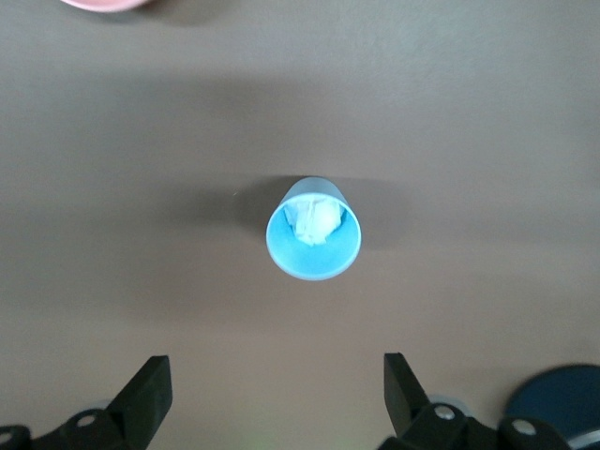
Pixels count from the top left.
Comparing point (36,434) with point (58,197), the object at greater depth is point (36,434).
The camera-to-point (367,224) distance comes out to 37.9 centimeters.
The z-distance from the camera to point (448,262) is 39.3 centimeters.
